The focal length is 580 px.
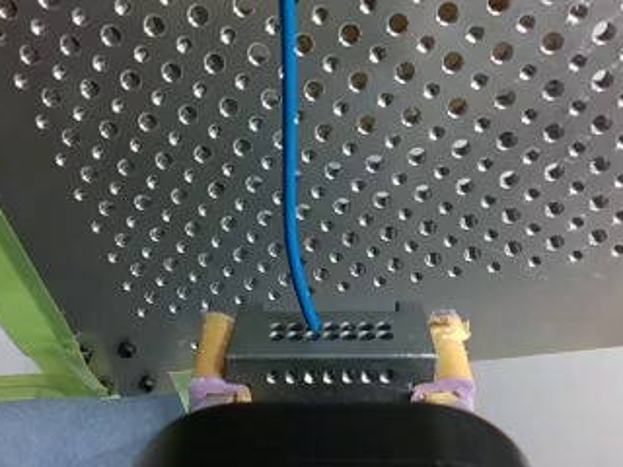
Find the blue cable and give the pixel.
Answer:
(289, 176)

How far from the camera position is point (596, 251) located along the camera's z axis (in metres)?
0.294

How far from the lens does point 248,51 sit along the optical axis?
0.837 ft

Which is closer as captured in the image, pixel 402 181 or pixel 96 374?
pixel 402 181

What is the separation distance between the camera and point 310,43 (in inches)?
9.96

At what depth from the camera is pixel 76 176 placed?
298 millimetres

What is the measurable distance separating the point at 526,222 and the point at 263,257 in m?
0.136

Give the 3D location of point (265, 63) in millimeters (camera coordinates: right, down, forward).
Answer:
(-20, -74, 257)

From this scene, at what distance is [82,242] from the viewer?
0.320 meters

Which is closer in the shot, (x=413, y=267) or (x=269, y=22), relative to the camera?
(x=269, y=22)

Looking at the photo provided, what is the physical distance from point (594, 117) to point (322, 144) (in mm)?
121

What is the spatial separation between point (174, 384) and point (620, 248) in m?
0.272

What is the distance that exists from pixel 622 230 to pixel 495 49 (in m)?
0.113

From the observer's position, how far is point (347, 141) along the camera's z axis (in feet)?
0.899

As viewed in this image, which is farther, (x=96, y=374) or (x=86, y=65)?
(x=96, y=374)

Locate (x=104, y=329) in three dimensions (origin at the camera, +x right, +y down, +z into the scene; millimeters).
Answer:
(-125, 58, 355)

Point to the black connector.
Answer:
(324, 353)

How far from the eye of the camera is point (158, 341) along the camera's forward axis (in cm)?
35.6

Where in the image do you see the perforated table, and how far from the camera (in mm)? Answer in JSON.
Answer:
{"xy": [542, 146], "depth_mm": 267}

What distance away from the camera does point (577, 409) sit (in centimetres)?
36.1
